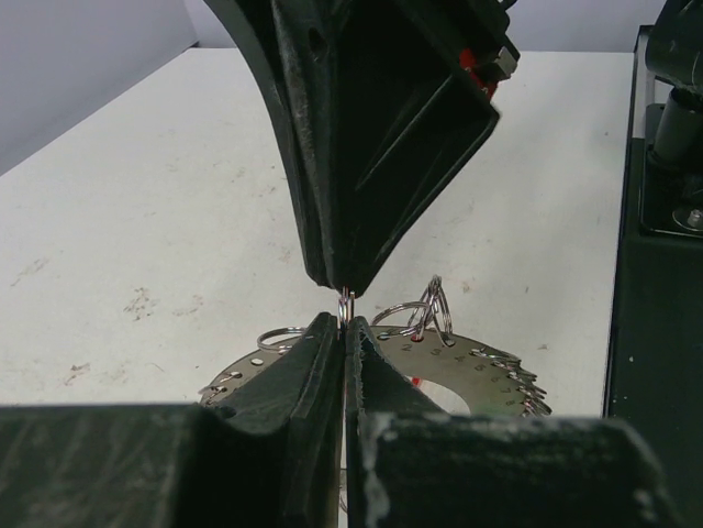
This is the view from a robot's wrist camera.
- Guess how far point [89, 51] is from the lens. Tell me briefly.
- About 28.3 inches.
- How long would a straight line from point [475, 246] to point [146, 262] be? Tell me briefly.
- Around 11.4 inches, point to point.
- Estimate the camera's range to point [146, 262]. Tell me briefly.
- 17.1 inches, roughly.
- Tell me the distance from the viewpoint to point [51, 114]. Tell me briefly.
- Estimated at 27.1 inches.
